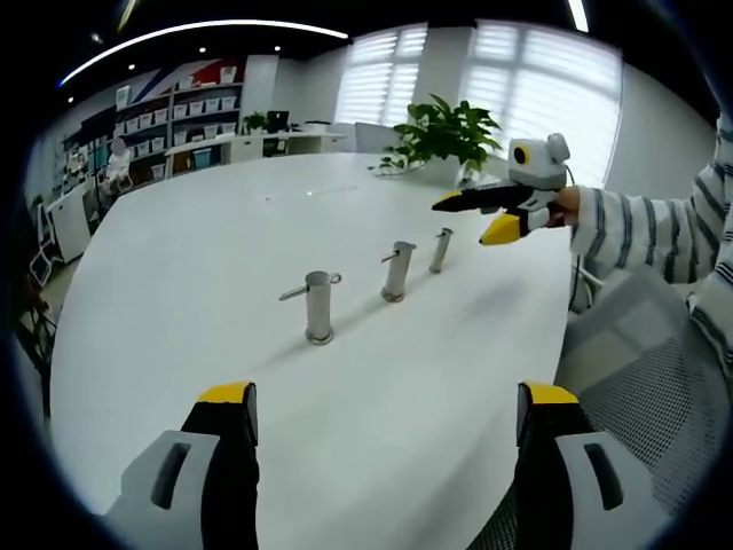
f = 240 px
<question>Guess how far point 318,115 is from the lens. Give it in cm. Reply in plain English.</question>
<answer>Along the camera's viewing axis, point 318,115 is 369.9 centimetres out.</answer>
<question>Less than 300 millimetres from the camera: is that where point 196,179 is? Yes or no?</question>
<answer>No.</answer>
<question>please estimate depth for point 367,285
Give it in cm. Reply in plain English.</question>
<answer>The camera sees point 367,285 at a depth of 28.3 centimetres.</answer>
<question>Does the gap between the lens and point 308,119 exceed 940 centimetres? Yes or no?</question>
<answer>No.</answer>
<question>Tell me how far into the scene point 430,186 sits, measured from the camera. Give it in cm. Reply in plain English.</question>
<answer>The estimated depth of point 430,186 from the camera is 79.3 centimetres.</answer>
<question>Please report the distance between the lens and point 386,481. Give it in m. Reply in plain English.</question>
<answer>The range from the camera to point 386,481 is 0.119 metres.</answer>
